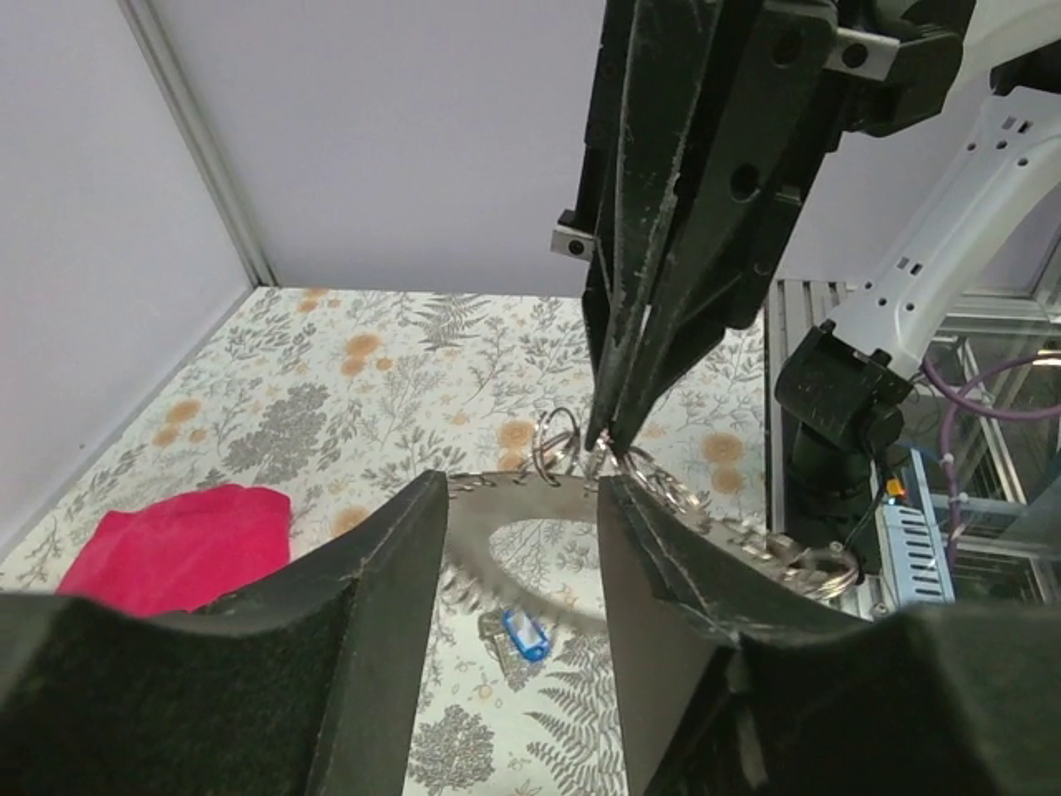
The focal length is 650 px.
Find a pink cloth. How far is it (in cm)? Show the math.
Pixel: (196, 546)
Edge pixels: (64, 577), (288, 531)
Size in pixels = sqrt((288 - 64)^2 + (577 - 531)^2) = 229 px
Physical size ≈ 20.8 cm
Distance = focal length * physical size / size in pixels = 650 * 20.8 / 229 = 59.0 cm
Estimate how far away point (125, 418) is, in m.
0.761
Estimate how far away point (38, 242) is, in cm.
66.2
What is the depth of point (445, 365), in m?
0.756
